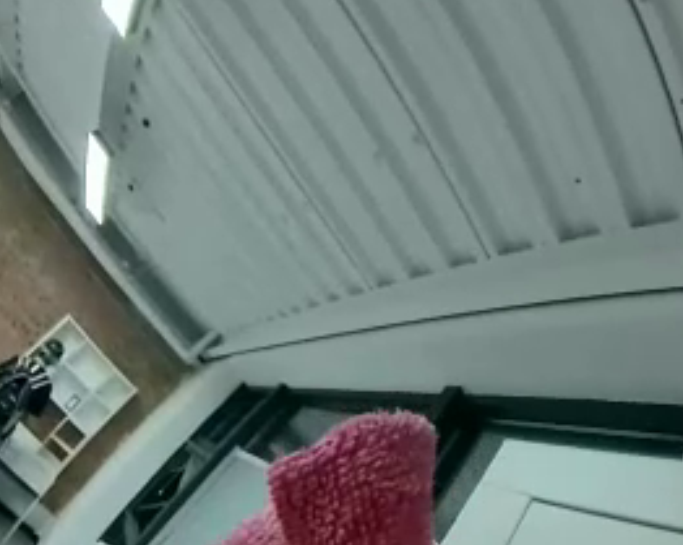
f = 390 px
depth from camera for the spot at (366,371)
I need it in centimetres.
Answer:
195.4 cm
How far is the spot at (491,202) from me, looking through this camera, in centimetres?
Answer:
132.0 cm
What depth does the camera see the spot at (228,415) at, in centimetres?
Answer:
336.8 cm
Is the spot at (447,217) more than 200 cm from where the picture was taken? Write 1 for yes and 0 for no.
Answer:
0
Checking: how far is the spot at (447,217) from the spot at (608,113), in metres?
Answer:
0.672 m
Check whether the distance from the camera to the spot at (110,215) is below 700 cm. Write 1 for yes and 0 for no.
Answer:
1
